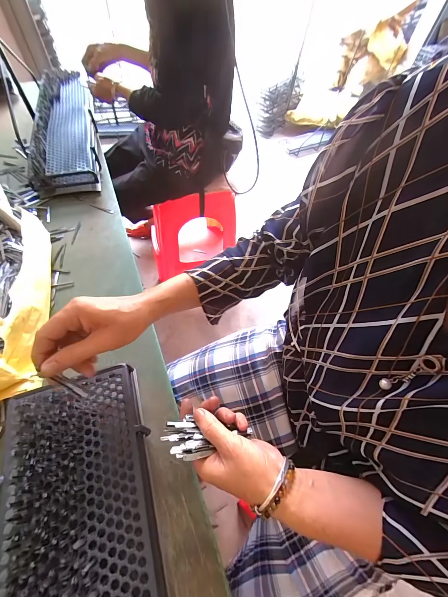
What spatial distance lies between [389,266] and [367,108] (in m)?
0.133

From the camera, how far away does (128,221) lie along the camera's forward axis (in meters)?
1.401

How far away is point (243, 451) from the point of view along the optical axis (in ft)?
0.835

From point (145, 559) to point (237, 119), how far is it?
1142mm

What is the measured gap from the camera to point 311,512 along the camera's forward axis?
231mm

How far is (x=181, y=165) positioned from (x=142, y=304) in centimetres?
65.4

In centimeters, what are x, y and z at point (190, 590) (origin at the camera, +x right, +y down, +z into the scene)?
(-3.8, 32.8, 28.3)

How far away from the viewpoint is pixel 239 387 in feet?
1.448

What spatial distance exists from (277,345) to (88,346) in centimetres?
30.8

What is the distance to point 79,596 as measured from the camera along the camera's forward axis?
0.229m

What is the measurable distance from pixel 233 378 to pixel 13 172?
32.01 inches

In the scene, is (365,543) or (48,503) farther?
(48,503)

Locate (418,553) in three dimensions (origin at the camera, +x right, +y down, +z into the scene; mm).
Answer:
(173, 227, 224)

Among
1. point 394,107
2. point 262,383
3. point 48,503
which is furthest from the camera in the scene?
point 262,383

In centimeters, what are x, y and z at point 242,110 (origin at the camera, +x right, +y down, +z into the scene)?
(6.6, -65.9, 88.4)

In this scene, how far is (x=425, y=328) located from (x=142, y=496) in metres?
0.326

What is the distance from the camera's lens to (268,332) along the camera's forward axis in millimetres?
489

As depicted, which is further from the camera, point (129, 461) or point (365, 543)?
point (129, 461)

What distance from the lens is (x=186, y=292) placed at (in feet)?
1.051

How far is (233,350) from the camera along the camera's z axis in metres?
0.481

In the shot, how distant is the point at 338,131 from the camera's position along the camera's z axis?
0.733ft

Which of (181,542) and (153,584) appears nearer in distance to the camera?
(153,584)

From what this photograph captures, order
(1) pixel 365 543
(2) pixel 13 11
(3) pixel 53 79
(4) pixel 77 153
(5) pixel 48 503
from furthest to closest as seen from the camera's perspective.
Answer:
(2) pixel 13 11
(3) pixel 53 79
(4) pixel 77 153
(5) pixel 48 503
(1) pixel 365 543
